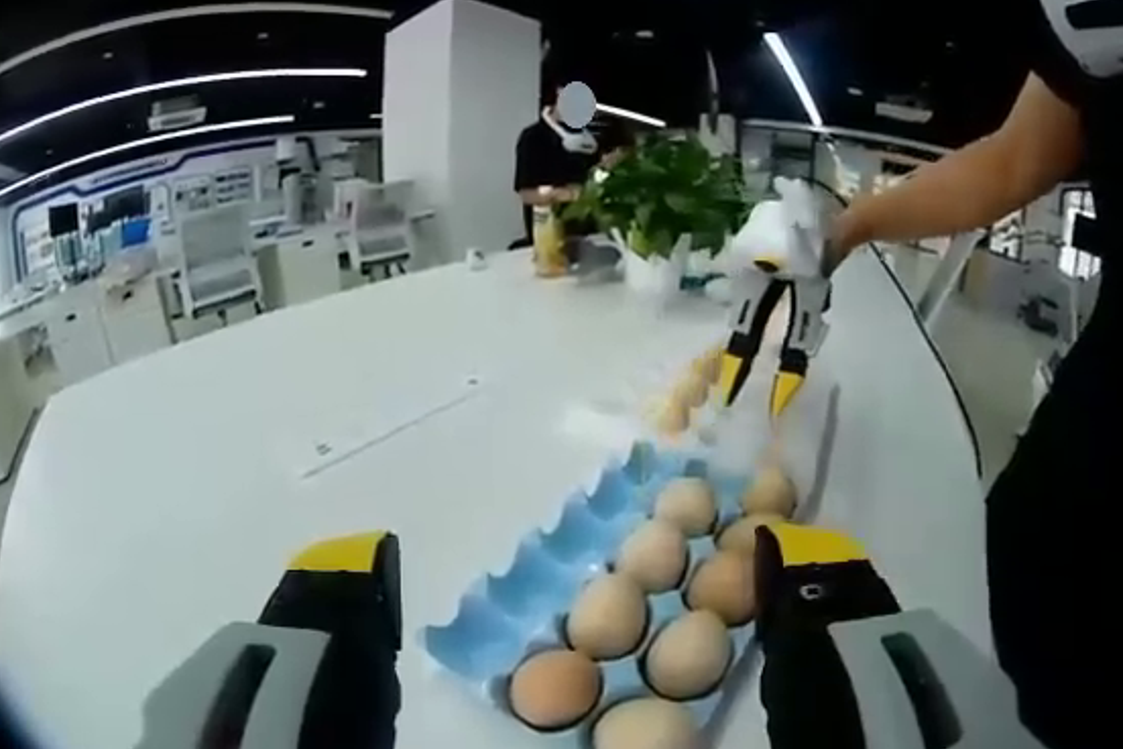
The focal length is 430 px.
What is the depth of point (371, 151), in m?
5.421
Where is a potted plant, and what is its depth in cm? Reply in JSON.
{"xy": [670, 198], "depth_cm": 73.0}
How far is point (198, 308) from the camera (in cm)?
163.5
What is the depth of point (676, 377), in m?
0.450
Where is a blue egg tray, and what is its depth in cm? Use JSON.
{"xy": [507, 619], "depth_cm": 19.7}
